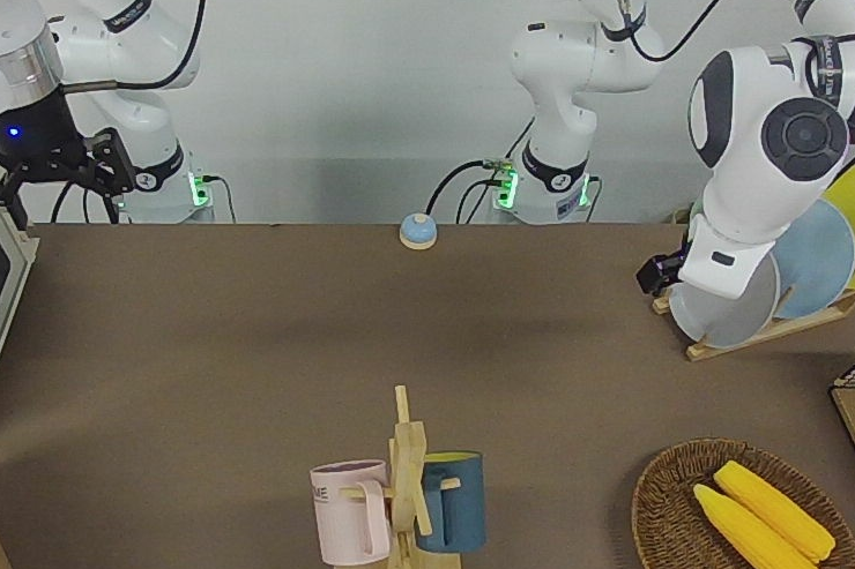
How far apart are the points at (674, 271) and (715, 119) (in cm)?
24.0
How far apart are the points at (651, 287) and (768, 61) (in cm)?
29.0
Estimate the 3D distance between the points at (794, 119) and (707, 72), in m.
0.114
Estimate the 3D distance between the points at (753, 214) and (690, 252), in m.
0.086
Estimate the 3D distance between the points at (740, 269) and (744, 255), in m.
0.015
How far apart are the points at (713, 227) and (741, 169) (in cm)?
9.5
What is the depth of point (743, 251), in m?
0.724
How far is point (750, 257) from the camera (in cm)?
72.3
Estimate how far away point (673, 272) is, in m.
0.867
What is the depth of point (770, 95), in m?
0.623
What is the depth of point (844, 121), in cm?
59.7
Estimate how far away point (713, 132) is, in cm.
66.9
